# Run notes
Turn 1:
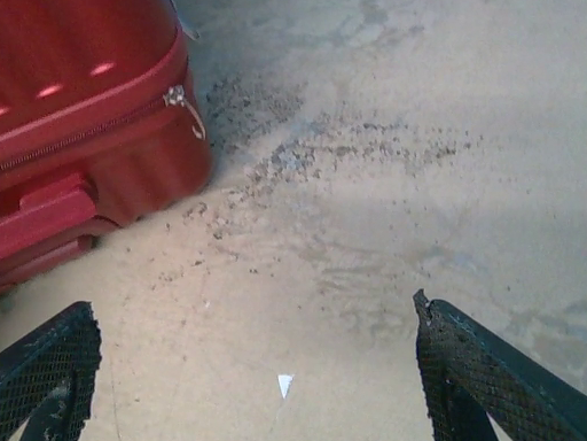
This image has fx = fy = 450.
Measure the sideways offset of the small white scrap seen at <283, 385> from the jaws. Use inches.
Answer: 0.7 inches right
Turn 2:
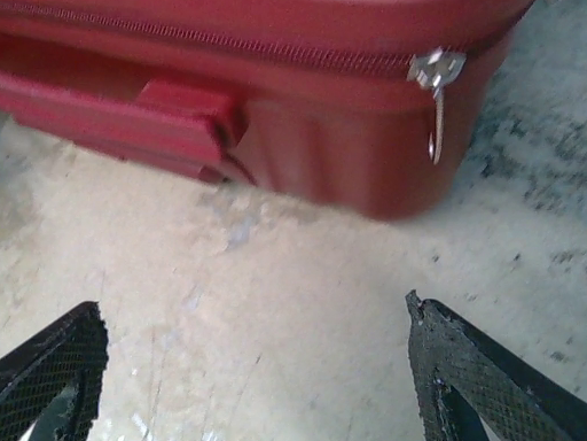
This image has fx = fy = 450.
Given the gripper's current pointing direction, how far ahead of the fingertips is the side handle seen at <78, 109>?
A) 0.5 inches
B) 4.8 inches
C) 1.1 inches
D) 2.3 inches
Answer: B)
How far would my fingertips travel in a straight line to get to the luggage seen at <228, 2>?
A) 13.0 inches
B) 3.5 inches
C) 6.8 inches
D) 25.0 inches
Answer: B)
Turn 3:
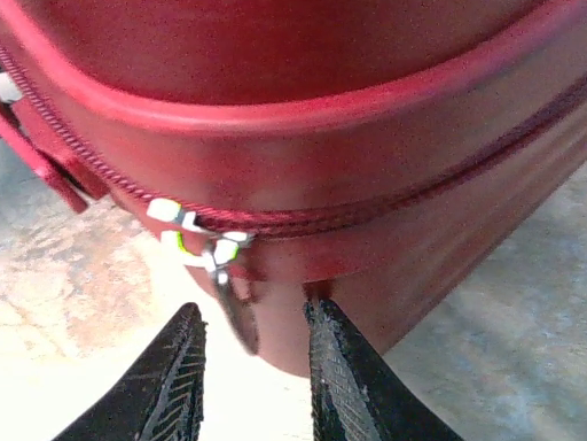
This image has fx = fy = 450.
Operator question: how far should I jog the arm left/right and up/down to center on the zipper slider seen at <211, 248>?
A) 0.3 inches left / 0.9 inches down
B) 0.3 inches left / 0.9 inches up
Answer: B)
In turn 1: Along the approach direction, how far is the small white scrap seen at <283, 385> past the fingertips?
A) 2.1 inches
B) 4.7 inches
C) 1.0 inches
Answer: B)
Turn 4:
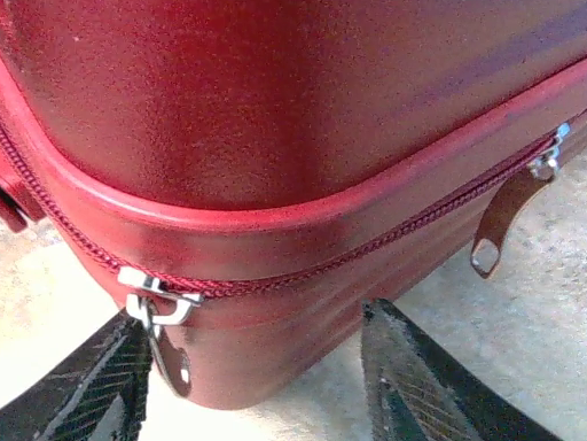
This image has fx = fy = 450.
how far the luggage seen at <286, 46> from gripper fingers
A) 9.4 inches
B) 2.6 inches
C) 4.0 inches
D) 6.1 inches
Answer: B)
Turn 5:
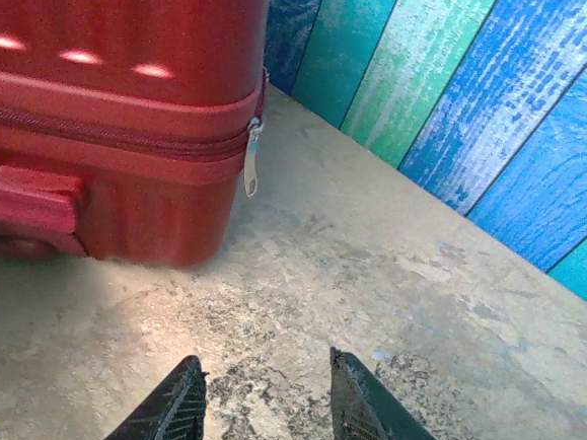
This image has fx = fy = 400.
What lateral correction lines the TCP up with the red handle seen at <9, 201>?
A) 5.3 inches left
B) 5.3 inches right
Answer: A)
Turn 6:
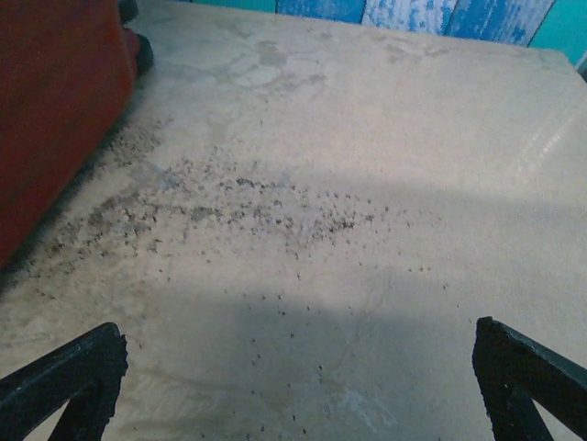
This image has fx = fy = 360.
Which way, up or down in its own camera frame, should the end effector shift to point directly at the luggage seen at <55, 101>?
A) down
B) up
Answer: B)
